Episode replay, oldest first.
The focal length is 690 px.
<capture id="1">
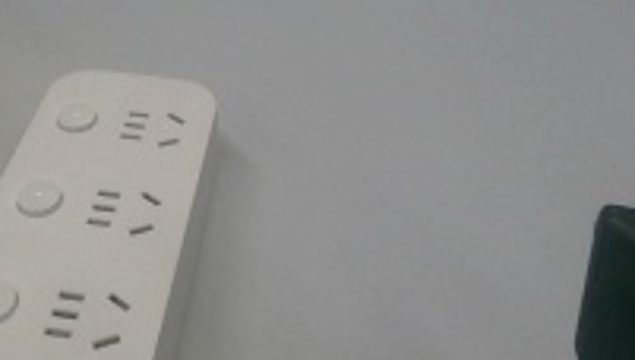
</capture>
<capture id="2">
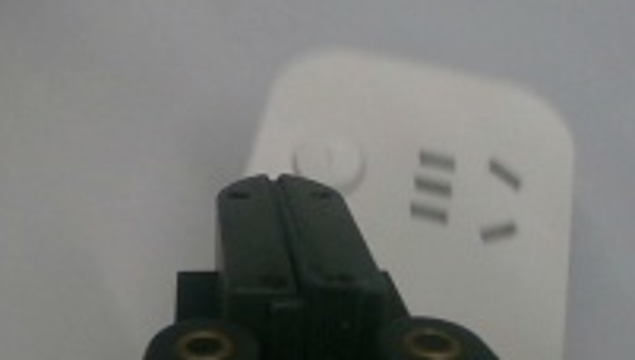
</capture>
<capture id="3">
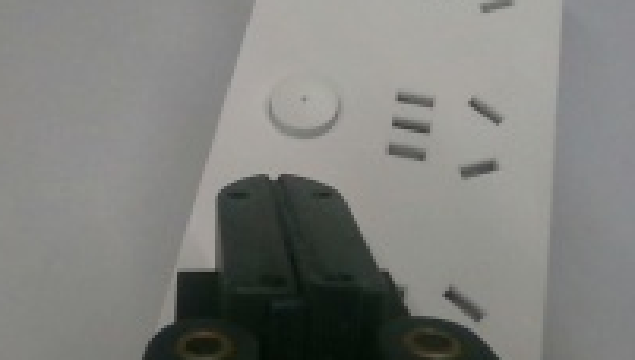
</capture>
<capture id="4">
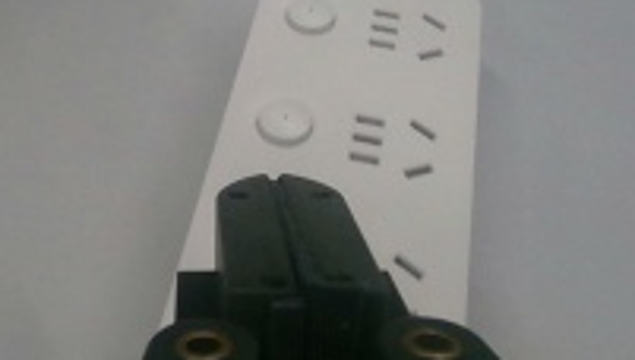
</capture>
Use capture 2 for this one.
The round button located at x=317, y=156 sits 15.0 cm from the camera.
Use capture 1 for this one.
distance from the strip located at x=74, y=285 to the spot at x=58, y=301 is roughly 0.7 cm
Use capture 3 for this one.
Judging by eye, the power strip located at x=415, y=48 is 15.6 cm from the camera.
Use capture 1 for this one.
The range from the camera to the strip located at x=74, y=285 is 19.6 cm.
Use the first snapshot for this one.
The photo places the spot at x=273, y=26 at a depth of 37.1 cm.
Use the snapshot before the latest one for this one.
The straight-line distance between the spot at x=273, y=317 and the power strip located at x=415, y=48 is 9.7 cm.
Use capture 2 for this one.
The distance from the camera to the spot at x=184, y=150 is 18.5 cm.
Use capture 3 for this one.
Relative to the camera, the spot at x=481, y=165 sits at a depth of 14.4 cm.
